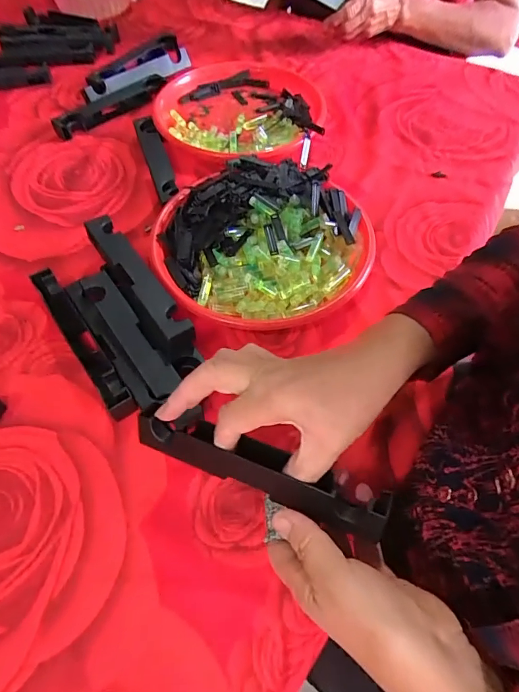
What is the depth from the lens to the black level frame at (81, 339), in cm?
45.3
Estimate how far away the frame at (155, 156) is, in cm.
61.2
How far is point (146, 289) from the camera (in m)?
0.45
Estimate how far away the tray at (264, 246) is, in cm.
51.5
